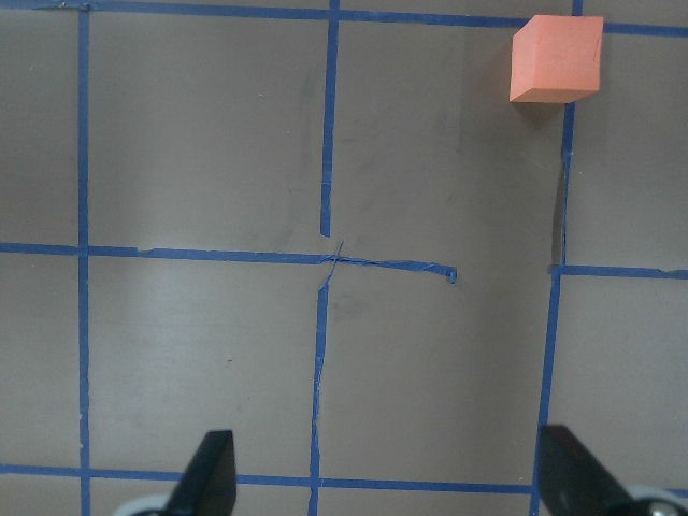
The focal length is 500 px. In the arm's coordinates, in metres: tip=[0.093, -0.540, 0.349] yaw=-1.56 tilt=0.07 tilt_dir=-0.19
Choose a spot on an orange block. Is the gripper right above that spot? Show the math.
Orange block: pixel (555, 53)
Where the gripper would land: (357, 302)
Error right in the image: about 0.175 m
Error up in the image: about 0.220 m
Image right, in the arm's axes = (cos(yaw), sin(yaw)) = (cos(-1.56), sin(-1.56)) = (0.011, -1.000)
Image up, in the arm's axes = (-sin(yaw), cos(yaw)) = (1.000, 0.011)
Move = error right * image right + error up * image up = 0.175 * (0.011, -1.000) + 0.220 * (1.000, 0.011) = (0.222, -0.173) m
Target = tip + move = (0.093, -0.540) + (0.222, -0.173) = (0.315, -0.713) m
Length of the move = sqrt(0.222^2 + (-0.173)^2) = 0.281 m
Lined up (within 0.02 m)? 0.281 >= 0.02, so no
